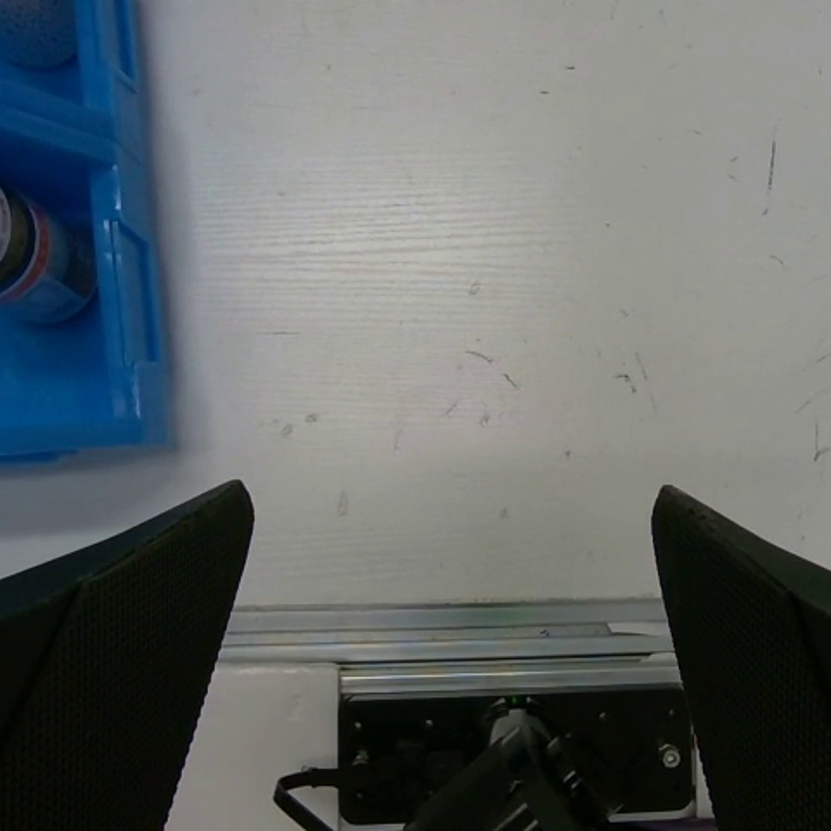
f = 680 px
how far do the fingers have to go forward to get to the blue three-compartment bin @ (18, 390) About 170 millimeters along the axis.
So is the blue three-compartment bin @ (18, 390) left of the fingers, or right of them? Left, that's it.
